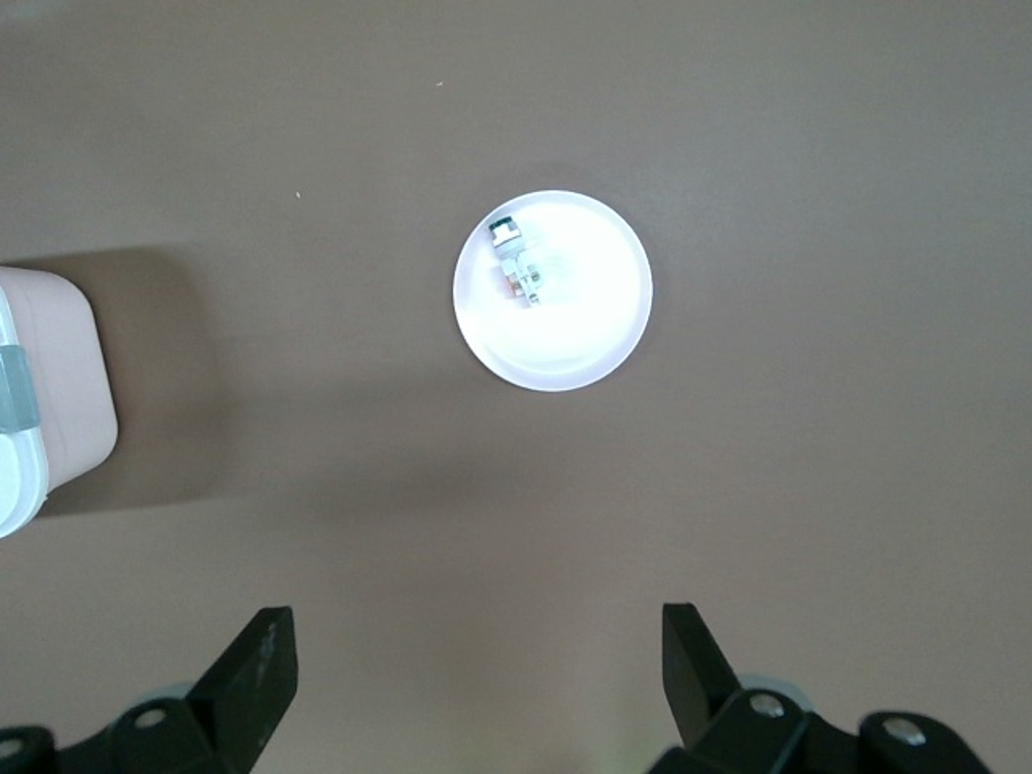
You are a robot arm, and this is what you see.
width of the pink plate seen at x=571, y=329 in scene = 18.5cm
